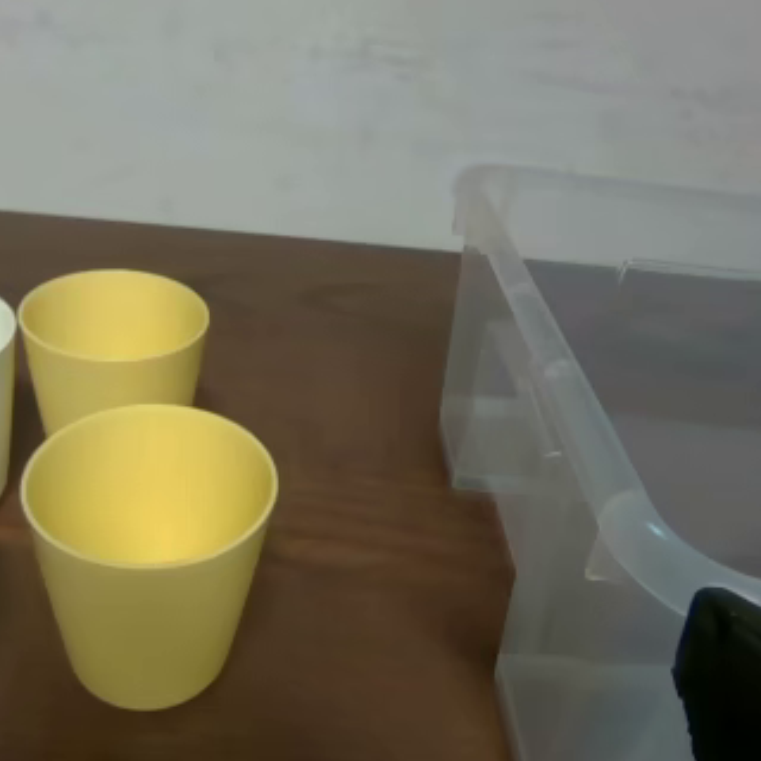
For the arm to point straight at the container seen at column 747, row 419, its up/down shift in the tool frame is 15 centimetres down.
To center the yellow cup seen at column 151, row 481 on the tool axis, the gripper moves 5 centimetres to the left and 9 centimetres down.
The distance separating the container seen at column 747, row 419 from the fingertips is 43 centimetres.
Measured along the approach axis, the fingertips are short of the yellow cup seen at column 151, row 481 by 16 centimetres.
